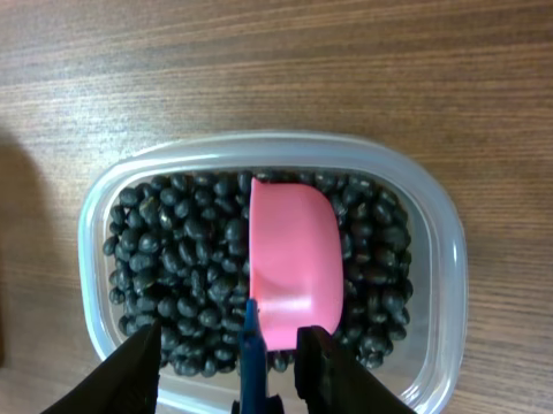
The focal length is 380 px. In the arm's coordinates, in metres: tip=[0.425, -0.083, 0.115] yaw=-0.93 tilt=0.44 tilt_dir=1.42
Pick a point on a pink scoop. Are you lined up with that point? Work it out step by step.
Pink scoop: pixel (295, 235)
Spot straight below the gripper: (271, 287)
Gap right in the image ≈ 0.007 m
Gap up in the image ≈ 0.019 m
Image right, in the arm's axes = (cos(yaw), sin(yaw)) = (cos(-0.93), sin(-0.93)) = (0.598, -0.802)
Image up, in the arm's axes = (-sin(yaw), cos(yaw)) = (0.802, 0.598)
Move = gap right × image right + gap up × image up = 0.007 × (0.598, -0.802) + 0.019 × (0.802, 0.598) = (0.019, 0.006) m
New position = tip + move = (0.425, -0.083) + (0.019, 0.006) = (0.444, -0.077) m
Length of the move = √(0.019² + 0.006²) = 0.01992 m
Lined up (within 0.02 m)? 0.01992 < 0.02, so yes
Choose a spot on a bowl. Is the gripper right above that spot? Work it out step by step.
Bowl: pixel (417, 373)
Spot straight below the gripper: (271, 287)
Gap right in the image ≈ 0.053 m
Gap up in the image ≈ -0.031 m
Image right, in the arm's axes = (cos(yaw), sin(yaw)) = (cos(-0.93), sin(-0.93)) = (0.598, -0.802)
Image up, in the arm's axes = (-sin(yaw), cos(yaw)) = (0.802, 0.598)
Move = gap right × image right + gap up × image up = 0.053 × (0.598, -0.802) + (-0.031) × (0.802, 0.598) = (0.007, -0.061) m
New position = tip + move = (0.425, -0.083) + (0.007, -0.061) = (0.432, -0.144) m
Length of the move = √(0.007² + (-0.061)²) = 0.061 m
Lined up (within 0.02 m)? 0.061 ≥ 0.02, so no
